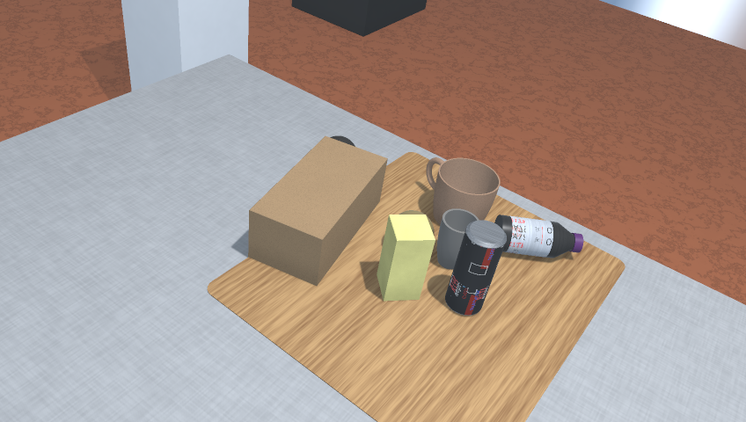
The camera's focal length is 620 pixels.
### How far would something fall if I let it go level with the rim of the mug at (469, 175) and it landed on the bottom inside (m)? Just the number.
0.083

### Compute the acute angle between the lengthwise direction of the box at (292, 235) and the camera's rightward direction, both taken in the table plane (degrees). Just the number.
66

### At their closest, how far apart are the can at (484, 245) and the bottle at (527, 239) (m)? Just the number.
0.091

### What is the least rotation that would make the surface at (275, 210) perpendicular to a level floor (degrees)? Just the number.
90

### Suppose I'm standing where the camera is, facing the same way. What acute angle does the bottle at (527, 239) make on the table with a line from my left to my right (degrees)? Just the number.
2

